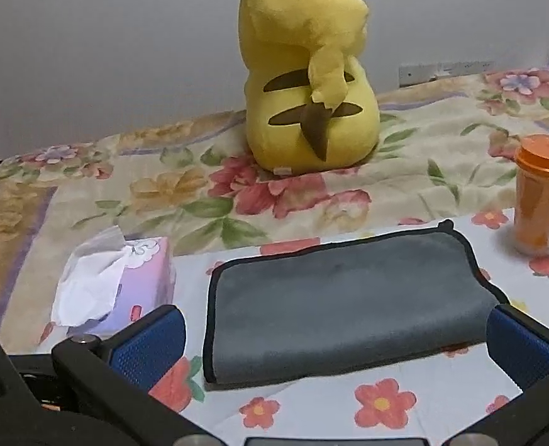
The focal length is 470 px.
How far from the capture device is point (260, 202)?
730mm

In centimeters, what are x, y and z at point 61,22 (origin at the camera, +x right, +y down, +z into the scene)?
(-83.6, -73.8, 153.8)

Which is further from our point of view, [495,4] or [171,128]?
[495,4]

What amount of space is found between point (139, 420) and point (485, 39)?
78.91 inches

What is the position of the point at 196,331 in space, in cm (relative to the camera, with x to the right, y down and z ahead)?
(-8.5, 11.5, 48.7)

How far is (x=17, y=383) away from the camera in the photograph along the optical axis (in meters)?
0.08

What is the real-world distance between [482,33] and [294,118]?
1.38 metres

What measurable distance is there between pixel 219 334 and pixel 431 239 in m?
0.28

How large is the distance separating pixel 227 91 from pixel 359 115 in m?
1.09

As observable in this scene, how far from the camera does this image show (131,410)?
73mm

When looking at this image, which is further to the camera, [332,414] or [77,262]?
[77,262]

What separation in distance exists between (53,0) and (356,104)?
4.534 ft

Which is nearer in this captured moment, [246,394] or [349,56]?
[246,394]

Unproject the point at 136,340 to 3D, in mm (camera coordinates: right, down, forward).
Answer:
(-36, 30, 116)

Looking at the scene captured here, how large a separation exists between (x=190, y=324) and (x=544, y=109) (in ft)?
2.88

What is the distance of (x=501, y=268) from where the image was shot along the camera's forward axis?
50.0 cm

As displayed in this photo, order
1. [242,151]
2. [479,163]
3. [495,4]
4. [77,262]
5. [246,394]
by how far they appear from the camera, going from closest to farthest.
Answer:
1. [246,394]
2. [77,262]
3. [479,163]
4. [242,151]
5. [495,4]

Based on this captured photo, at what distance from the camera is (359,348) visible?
41.4 centimetres

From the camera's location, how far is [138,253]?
515 mm

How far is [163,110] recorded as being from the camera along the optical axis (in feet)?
5.79

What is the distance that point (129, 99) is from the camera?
5.672 feet

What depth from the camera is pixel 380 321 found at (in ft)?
1.44

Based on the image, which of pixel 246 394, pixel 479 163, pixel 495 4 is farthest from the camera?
pixel 495 4
